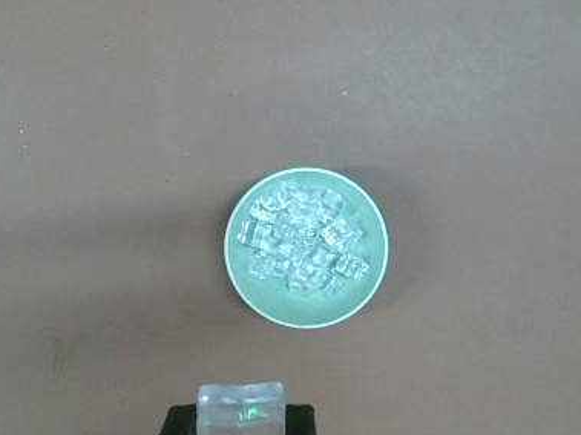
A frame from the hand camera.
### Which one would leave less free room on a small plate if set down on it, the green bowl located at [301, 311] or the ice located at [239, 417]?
The green bowl

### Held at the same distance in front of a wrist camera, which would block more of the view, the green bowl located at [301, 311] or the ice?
The green bowl

